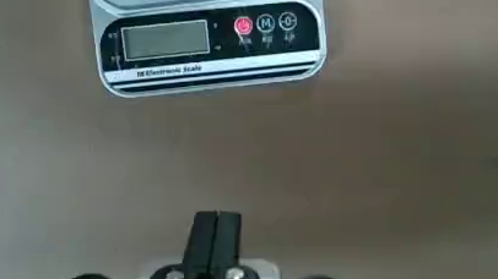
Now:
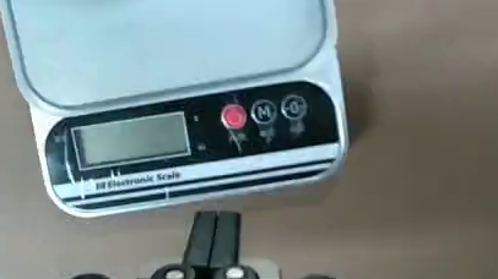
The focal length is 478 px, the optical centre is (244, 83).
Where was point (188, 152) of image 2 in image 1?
[207, 51]
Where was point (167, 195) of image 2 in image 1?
[190, 83]
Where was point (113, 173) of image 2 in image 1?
[151, 64]
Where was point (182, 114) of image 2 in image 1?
[205, 21]
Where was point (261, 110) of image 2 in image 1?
[264, 22]
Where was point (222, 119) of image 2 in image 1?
[235, 27]
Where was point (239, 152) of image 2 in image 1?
[246, 52]
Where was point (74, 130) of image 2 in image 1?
[123, 29]
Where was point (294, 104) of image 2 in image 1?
[288, 19]
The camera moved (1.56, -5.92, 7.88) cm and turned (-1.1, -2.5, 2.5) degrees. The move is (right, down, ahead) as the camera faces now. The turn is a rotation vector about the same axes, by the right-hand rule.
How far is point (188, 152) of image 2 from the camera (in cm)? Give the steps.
Match in image 1: (207, 51)
Lens distortion: small
With the camera's turn undone = (207, 51) rotated by (1.1, 2.5, -2.5) degrees = (226, 43)
Disparity in y = 43 - 152 = -109 px
Pixels from centre = 43 - 83 = -40 px
Depth = (focal length * move down - pixels from centre * move ahead) / disparity = (478 * (-5.92) - (-40) * 7.88) / (-109) = (-2829.76 - (-315.2)) / (-109) = -2514.56 / (-109) = 23.1 cm
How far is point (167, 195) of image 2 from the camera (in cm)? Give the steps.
Match in image 1: (190, 83)
Lens distortion: small
With the camera's turn undone = (190, 83) rotated by (1.1, 2.5, -2.5) degrees = (211, 76)
Disparity in y = 76 - 195 = -119 px
Pixels from centre = 76 - 83 = -7 px
Depth = (focal length * move down - pixels from centre * move ahead) / disparity = (478 * (-5.92) - (-7) * 7.88) / (-119) = (-2829.76 - (-55.16)) / (-119) = -2774.6 / (-119) = 23.3 cm
